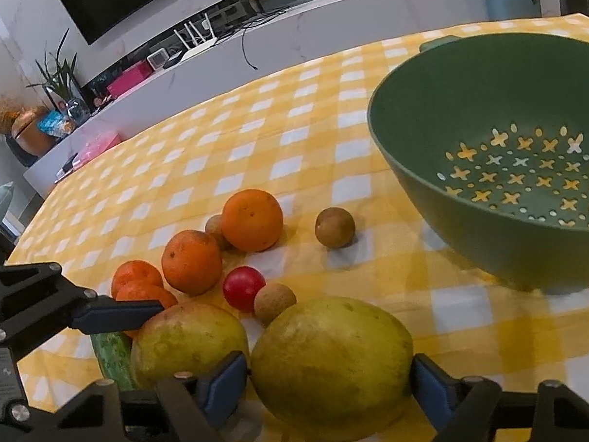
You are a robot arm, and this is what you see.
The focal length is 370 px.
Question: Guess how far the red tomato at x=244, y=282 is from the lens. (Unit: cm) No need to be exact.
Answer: 22 cm.

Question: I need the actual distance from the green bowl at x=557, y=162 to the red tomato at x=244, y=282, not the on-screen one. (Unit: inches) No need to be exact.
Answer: 9 in.

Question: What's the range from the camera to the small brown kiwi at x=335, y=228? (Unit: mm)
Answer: 225 mm.

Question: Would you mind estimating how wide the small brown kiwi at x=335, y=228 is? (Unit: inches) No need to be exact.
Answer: 1 in.

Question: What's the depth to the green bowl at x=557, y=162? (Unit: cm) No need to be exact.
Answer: 22 cm.

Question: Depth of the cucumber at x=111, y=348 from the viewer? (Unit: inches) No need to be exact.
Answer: 8 in.

